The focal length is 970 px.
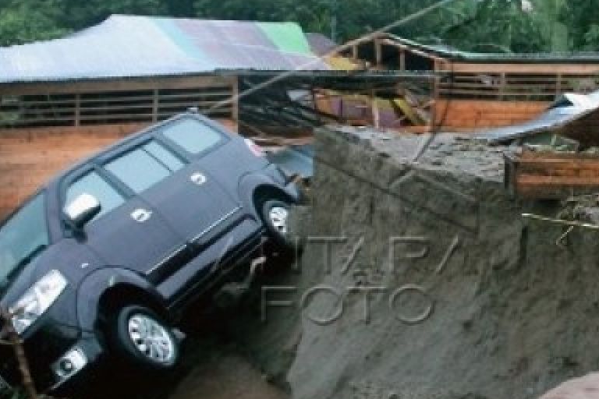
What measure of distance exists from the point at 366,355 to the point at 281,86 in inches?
345

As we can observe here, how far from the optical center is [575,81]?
55.8 feet

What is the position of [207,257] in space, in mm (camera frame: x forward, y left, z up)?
(7988, 755, -474)

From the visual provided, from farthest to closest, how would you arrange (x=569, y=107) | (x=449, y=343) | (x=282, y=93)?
(x=282, y=93) → (x=569, y=107) → (x=449, y=343)

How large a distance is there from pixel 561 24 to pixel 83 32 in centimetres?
1117

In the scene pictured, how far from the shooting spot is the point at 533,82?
17.4 metres

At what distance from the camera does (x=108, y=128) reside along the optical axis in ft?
49.9

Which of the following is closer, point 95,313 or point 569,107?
point 95,313

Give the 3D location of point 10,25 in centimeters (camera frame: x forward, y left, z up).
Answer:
(2317, 687, 415)

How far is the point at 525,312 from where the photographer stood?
20.7 feet

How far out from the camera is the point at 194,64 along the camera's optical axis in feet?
52.2

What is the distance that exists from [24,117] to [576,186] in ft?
35.0

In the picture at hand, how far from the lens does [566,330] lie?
19.6 ft

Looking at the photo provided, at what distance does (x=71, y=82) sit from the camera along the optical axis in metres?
14.8

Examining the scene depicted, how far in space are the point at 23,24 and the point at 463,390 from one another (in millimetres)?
19824

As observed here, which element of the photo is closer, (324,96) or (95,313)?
(95,313)

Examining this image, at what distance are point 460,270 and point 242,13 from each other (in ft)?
72.6

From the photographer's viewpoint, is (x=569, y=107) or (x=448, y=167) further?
(x=569, y=107)

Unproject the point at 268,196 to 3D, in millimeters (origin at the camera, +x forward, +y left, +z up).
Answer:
(8896, 281, 26)

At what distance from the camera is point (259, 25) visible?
20.4 meters

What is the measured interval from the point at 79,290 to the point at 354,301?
2.15 metres

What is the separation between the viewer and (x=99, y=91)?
1509 cm

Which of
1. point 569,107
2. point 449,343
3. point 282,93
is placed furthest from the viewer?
point 282,93
